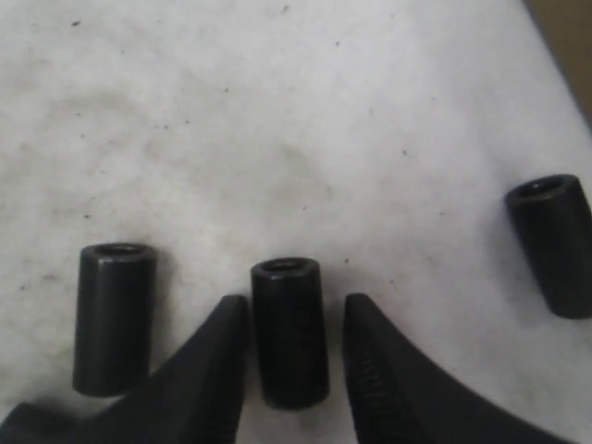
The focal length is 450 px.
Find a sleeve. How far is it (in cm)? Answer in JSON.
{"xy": [289, 351], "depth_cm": 10.5}
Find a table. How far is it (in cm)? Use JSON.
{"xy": [278, 111], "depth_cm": 11.9}
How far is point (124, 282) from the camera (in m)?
0.11
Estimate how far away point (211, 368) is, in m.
0.08
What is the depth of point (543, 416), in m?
0.13
